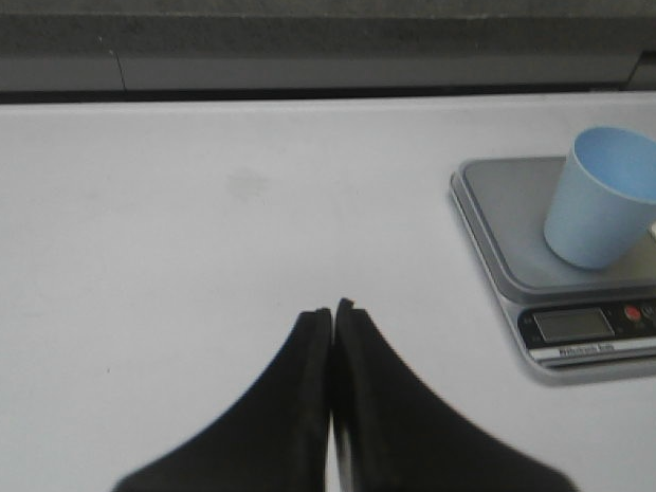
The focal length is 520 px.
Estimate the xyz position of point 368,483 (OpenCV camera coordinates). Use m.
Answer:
(0.005, 0.028, 0.062)

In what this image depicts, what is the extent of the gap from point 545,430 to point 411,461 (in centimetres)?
33.1

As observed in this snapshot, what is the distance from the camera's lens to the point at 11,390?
0.34 metres

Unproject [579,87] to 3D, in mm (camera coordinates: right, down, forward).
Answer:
(309, -196, 634)

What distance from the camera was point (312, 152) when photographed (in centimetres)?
52.2

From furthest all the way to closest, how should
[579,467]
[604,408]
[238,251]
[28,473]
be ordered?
[238,251] → [604,408] → [579,467] → [28,473]

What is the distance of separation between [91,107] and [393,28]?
1.060 ft

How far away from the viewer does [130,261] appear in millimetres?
418

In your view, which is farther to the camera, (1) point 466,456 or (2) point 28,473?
(2) point 28,473

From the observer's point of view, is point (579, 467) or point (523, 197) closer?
point (579, 467)

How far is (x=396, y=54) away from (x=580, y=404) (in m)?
0.38

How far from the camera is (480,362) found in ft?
1.25

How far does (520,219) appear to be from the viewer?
0.43 metres

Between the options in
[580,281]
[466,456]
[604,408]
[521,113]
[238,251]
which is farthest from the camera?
[521,113]

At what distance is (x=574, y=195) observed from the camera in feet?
1.16

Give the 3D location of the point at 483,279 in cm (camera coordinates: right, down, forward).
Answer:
(12.8, 2.8, 42.9)

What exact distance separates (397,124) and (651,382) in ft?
1.10

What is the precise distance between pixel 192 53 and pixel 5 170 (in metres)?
0.20

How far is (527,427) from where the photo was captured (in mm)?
350

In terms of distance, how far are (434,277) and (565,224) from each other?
0.11 metres

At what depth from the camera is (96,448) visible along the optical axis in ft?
1.06

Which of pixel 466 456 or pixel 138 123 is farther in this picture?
pixel 138 123

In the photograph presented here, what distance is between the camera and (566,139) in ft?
1.85
